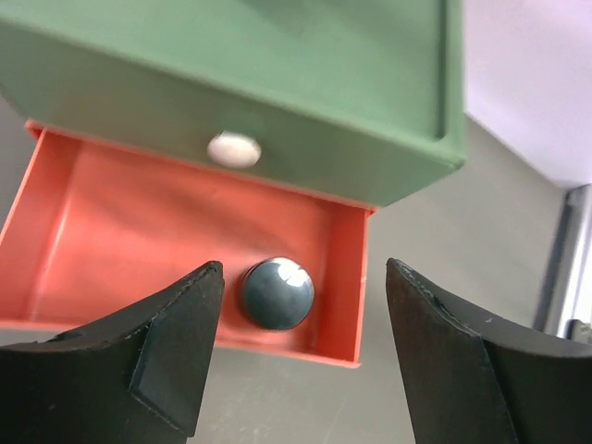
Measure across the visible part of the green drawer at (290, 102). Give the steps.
Real size ≈ 18.8 cm
Endpoints: (12, 102), (462, 102)
Apparent size = 462 − 12 = 450 px
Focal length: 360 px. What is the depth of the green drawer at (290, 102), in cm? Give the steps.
Depth = focal length × real size / apparent size = 360 × 18.8 / 450 = 15.0 cm
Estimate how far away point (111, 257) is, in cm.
22.5
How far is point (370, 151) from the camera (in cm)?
14.9
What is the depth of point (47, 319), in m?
0.20
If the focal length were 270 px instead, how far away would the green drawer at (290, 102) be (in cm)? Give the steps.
Depth = focal length × real size / apparent size = 270 × 18.8 / 450 = 11.3 cm
